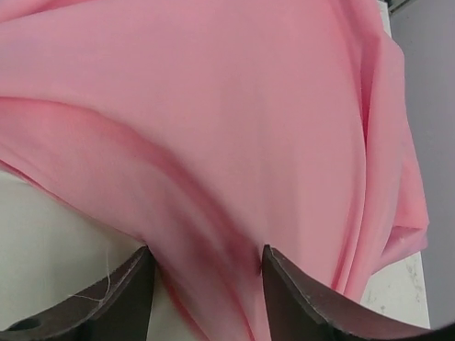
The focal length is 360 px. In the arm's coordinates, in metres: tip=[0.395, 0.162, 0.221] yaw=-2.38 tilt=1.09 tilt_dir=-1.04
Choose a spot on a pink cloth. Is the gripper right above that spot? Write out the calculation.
Pink cloth: pixel (218, 121)
Where the gripper would land: (196, 257)
Gap right in the image ~ 0.011 m
Gap up in the image ~ 0.065 m
Image right, in the arm's axes = (cos(yaw), sin(yaw)) = (cos(-2.38), sin(-2.38)) = (-0.724, -0.690)
Image up, in the arm's axes = (-sin(yaw), cos(yaw)) = (0.690, -0.724)
Move = gap right * image right + gap up * image up = 0.011 * (-0.724, -0.690) + 0.065 * (0.690, -0.724) = (0.037, -0.055) m
Target = tip + move = (0.395, 0.162) + (0.037, -0.055) = (0.432, 0.107) m
Length of the move = sqrt(0.037**2 + (-0.055)**2) = 0.066 m
Lined up (within 0.02 m)? 0.066 >= 0.02, so no
